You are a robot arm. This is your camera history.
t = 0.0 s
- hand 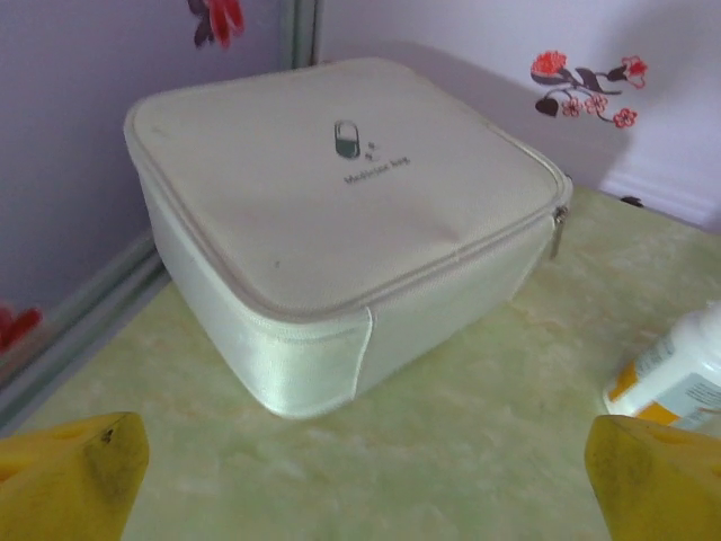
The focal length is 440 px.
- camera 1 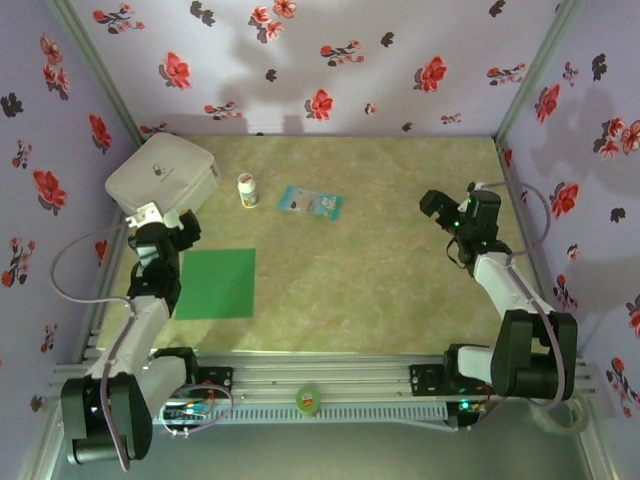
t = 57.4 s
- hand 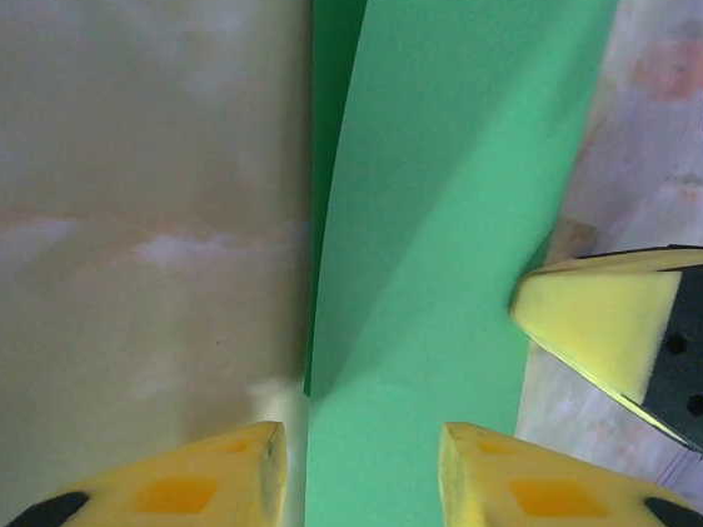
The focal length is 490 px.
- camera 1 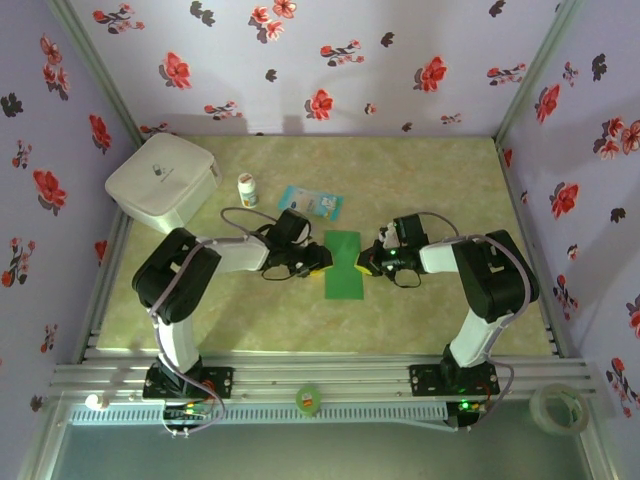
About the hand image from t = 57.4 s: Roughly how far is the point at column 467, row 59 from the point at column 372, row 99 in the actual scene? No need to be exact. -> 1 in.
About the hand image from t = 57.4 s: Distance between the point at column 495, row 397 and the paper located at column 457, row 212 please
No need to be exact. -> 3 in.
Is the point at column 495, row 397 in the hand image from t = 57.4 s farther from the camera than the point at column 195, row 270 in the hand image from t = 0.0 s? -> No.
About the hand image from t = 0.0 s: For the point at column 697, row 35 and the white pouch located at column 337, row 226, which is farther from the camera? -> The point at column 697, row 35.
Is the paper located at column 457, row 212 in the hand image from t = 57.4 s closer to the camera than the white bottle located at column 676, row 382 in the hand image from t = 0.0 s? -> Yes.
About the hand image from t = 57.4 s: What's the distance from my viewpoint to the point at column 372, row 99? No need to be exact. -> 4 in.
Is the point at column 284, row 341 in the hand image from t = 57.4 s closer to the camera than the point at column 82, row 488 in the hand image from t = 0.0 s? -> No.
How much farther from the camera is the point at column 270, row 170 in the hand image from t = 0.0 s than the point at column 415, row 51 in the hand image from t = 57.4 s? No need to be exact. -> 7 in.
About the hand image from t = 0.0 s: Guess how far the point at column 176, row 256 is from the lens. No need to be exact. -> 11 in.
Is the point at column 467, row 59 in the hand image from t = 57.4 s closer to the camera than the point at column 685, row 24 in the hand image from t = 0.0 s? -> Yes.
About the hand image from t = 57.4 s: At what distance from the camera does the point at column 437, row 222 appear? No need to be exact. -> 5 in.
